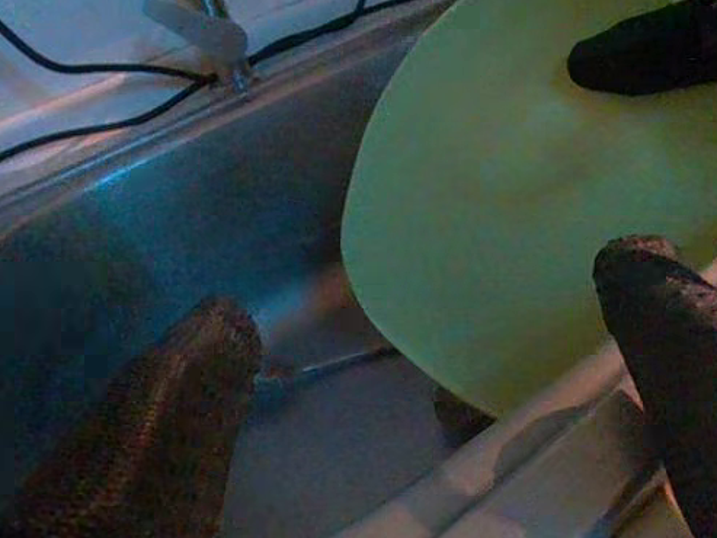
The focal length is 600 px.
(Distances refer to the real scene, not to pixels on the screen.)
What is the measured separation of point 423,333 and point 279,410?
0.622ft

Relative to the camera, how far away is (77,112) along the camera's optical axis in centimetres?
46.8

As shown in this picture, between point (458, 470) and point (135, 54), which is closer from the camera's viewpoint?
point (458, 470)

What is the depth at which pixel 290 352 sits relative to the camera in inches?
18.38

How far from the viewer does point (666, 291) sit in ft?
0.258

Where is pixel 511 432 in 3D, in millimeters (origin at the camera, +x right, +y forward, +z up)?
(31, 119, -34)

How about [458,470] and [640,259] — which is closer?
[640,259]

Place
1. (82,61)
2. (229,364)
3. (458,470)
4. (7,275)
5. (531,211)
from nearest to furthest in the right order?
(229,364) < (458,470) < (531,211) < (7,275) < (82,61)

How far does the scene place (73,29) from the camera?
44.8 cm

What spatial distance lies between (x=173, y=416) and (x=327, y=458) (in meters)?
0.332

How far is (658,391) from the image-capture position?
7.8 cm

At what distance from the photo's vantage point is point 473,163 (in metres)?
0.289

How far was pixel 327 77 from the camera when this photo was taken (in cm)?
47.4

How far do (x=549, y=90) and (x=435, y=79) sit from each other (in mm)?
53

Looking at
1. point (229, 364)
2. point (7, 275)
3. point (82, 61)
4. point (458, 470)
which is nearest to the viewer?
point (229, 364)

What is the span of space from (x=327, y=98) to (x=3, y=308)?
0.273 metres

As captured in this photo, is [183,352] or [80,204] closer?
[183,352]

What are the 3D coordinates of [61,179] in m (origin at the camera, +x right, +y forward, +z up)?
(-0.203, 0.415, 0.061)

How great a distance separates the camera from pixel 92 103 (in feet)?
1.542

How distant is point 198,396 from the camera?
0.080 m

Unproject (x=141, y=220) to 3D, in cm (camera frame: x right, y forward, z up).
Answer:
(-15.3, 42.7, 3.4)

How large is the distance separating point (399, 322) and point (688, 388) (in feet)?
0.726
